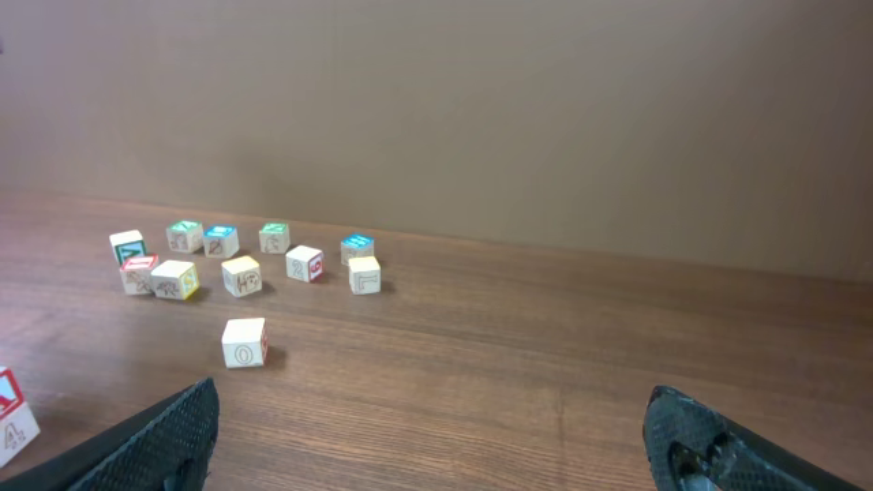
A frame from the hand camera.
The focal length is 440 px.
Q: Which side edge, right or left, would the oval-marked cube near (243, 338) leave the frame through if it took the longest horizontal path out?
A: right
Q: For the quickest grab of the oval-marked cube near (243, 338), should the gripper parked at the left or right edge of the picture be used?
A: left
